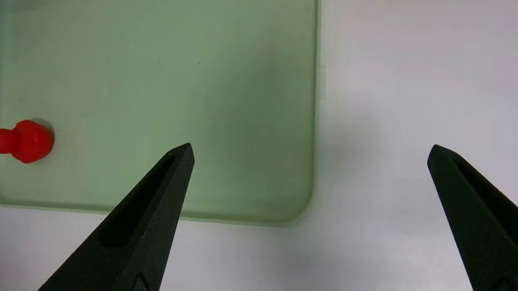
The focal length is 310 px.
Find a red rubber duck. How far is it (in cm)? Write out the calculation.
Position in the image: (26, 142)
Edge pixels: (14, 156), (27, 120)
Apparent size = sqrt((27 - 14)**2 + (156 - 120)**2) = 38 px
Physical size ~ 4.1 cm
Depth = focal length * physical size / apparent size = 310 * 4.1 / 38 = 33.4 cm
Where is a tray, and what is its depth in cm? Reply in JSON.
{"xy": [147, 75], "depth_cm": 31.0}
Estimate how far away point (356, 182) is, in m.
0.26
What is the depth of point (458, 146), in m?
0.24
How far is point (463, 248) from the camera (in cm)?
9.3
